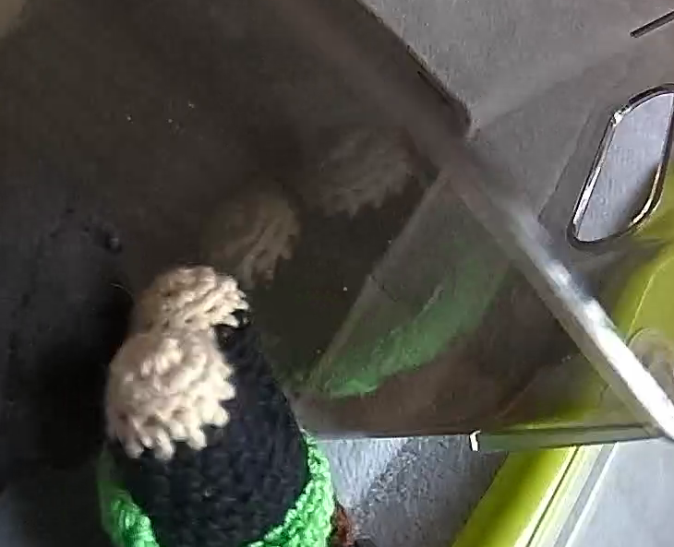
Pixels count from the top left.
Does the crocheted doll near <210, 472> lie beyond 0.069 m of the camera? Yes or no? Yes
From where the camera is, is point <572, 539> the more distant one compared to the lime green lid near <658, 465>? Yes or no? No
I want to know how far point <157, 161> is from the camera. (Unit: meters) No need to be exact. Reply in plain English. Depth: 0.20 m.
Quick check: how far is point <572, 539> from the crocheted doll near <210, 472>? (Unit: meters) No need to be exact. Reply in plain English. Straight line: 0.15 m.
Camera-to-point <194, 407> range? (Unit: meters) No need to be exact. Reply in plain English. 0.10 m or so.
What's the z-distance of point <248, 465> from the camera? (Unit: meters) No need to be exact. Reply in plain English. Estimated at 0.10 m.
